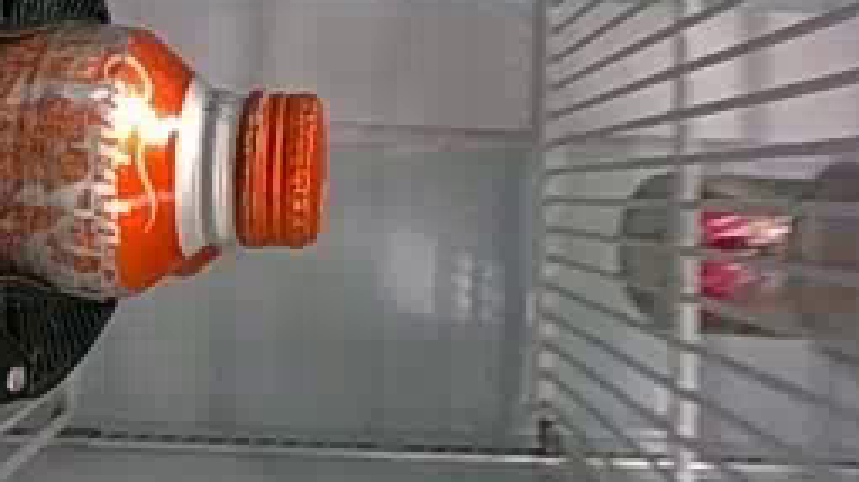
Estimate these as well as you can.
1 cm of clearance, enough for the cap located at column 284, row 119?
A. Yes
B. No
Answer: B
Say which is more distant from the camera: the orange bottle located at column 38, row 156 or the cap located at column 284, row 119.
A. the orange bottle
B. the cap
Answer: B
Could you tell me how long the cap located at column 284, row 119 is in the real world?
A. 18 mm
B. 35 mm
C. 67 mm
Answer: B
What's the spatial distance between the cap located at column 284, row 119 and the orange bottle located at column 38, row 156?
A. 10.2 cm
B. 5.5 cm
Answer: B
